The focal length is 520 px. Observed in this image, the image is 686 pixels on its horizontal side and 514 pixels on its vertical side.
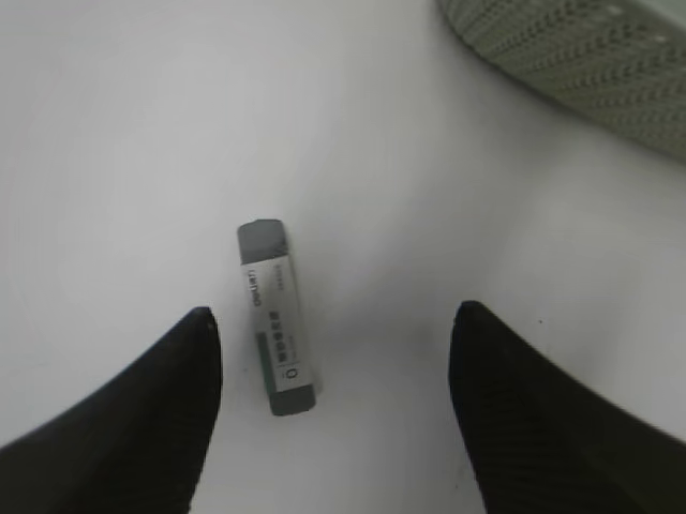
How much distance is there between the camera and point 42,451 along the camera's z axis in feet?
0.220

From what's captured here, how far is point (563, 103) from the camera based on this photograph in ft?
0.579

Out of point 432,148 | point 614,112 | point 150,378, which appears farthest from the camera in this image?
point 432,148

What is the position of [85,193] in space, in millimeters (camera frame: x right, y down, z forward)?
(-83, -14, 169)

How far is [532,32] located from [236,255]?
110mm

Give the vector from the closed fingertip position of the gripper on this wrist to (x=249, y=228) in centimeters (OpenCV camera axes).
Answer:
(-3.1, -2.8, 5.3)

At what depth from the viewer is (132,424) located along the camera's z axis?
0.074m

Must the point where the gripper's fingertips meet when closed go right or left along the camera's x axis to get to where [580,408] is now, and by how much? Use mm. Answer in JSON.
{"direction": "right", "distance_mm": 36}

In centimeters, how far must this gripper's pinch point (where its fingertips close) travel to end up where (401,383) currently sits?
7.4

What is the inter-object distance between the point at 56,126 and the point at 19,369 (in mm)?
79

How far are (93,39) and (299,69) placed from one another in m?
0.064

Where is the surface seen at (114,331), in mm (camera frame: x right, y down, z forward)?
(-76, 31, 173)

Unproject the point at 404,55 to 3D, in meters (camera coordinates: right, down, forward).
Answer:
(0.020, -0.062, 0.178)

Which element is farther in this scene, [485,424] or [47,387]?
[47,387]

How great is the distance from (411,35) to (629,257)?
112 millimetres

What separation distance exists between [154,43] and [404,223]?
10.0cm

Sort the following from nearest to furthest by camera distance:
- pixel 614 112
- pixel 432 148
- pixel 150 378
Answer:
1. pixel 150 378
2. pixel 614 112
3. pixel 432 148

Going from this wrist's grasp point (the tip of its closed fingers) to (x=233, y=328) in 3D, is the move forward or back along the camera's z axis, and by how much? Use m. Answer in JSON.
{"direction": "forward", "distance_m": 0.057}

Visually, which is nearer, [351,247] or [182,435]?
[182,435]

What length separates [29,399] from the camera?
17.2cm

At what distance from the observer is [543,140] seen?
0.186 m

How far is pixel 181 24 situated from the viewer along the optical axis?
0.555 ft

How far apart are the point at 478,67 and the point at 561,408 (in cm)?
13.4

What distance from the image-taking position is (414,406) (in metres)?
0.188

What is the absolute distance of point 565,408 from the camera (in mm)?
78

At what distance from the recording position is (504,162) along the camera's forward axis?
0.607 ft
